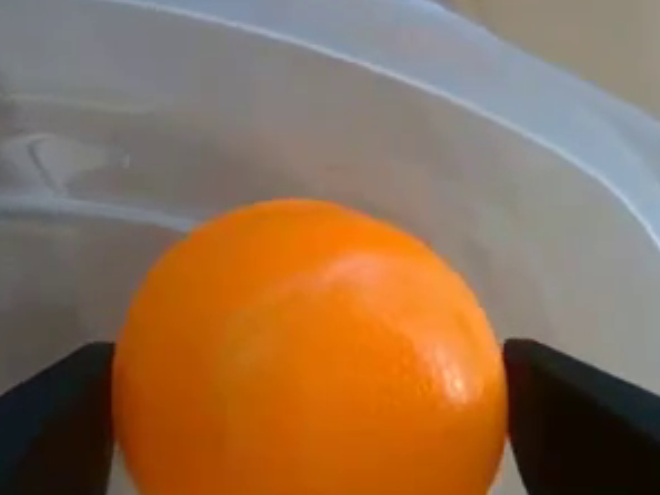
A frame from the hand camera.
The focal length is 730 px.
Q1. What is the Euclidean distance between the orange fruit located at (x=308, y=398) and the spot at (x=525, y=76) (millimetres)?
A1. 85 mm

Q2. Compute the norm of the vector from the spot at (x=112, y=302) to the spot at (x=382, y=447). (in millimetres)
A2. 61 mm

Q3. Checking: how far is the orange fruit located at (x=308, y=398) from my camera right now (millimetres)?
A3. 85 mm

